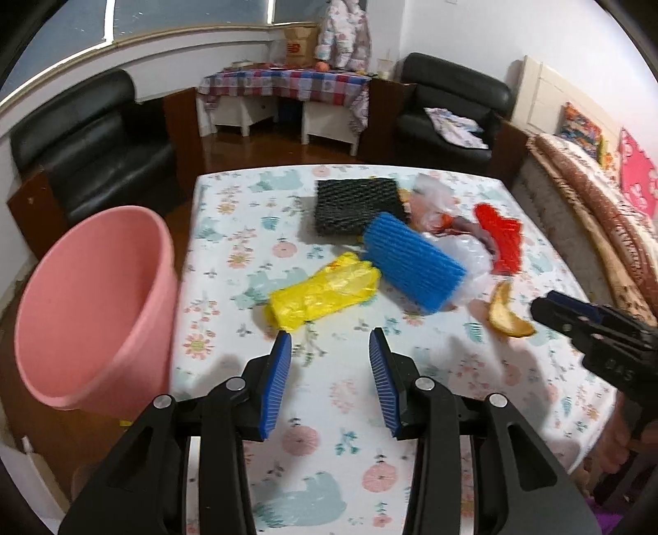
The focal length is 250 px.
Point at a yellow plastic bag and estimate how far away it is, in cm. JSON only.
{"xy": [325, 290], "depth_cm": 18.6}
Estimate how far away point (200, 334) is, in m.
0.17
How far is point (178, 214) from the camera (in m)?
1.01
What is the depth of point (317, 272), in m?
0.22
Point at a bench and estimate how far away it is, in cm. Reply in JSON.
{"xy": [230, 231], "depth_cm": 25.1}
